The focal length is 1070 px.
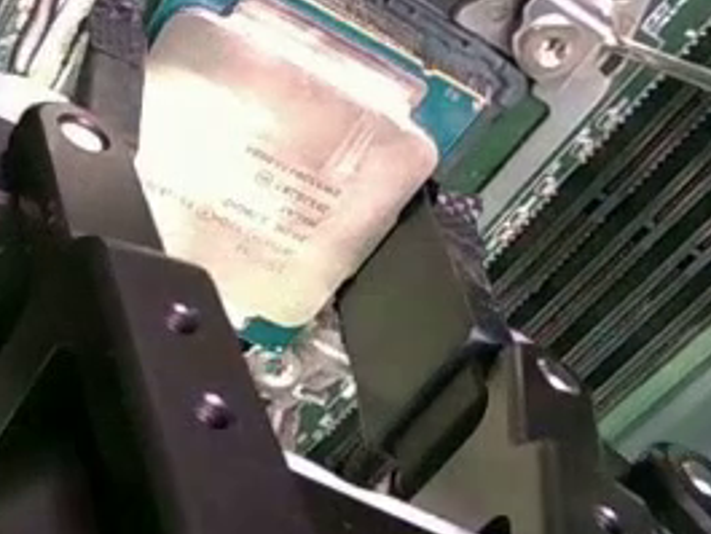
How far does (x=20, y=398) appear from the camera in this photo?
3.47 inches

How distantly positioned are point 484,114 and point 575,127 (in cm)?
1.5

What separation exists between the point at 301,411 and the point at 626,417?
2.33 inches

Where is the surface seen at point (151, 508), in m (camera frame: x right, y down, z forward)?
(-0.013, 0.015, 0.068)

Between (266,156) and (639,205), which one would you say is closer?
(266,156)

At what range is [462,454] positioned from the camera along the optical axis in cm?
11.9

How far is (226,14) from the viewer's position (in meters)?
0.136

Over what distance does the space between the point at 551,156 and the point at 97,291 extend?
10.5cm

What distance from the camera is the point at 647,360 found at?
19.8 cm

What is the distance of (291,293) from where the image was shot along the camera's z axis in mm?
159

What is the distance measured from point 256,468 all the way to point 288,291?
3.34 inches

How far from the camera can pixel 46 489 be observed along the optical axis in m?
0.071

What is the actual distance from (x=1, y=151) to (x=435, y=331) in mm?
59

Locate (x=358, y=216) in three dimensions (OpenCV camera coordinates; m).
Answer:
(0.000, -0.007, 0.153)

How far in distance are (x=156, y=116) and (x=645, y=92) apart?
2.97 inches

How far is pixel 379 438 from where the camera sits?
13.7 centimetres

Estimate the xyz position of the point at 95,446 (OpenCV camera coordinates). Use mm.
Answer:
(-19, 13, 76)

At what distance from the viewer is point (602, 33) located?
156mm

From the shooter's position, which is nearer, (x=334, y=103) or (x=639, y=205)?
(x=334, y=103)

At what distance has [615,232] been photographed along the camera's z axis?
0.181m
